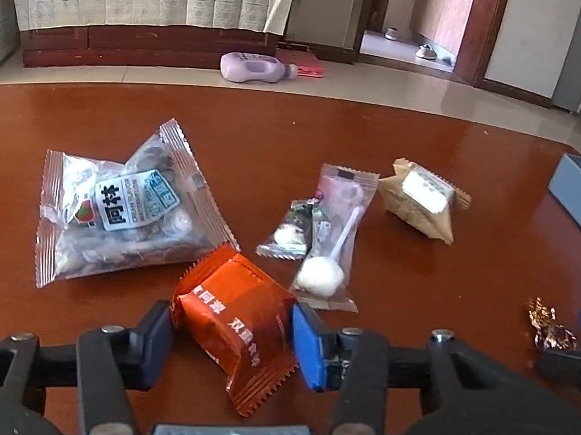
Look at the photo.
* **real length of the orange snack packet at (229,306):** 55 millimetres.
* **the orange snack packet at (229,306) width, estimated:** 37 millimetres.
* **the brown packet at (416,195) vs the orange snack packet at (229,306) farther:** The brown packet.
